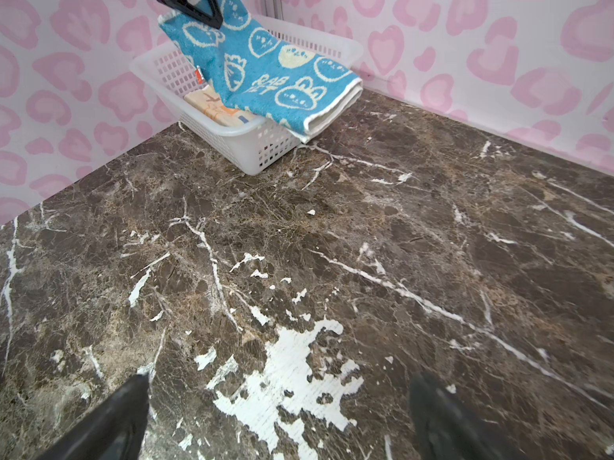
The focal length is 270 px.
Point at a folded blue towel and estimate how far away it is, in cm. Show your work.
Pixel: (270, 69)
Edge pixels: (228, 107), (273, 36)
Size in the image = sqrt((273 - 228)^2 + (107 - 36)^2) = 84 px
Physical size: about 12.0 cm
Depth = focal length * physical size / size in the image = 270 * 12.0 / 84 = 38.6 cm
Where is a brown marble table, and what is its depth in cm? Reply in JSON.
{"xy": [434, 245], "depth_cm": 31.1}
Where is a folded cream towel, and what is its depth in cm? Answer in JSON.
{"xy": [213, 106], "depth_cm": 49.4}
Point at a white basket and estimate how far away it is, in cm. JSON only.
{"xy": [261, 151], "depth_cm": 37.6}
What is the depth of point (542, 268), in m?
0.279
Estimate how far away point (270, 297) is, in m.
0.302
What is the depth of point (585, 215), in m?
0.306
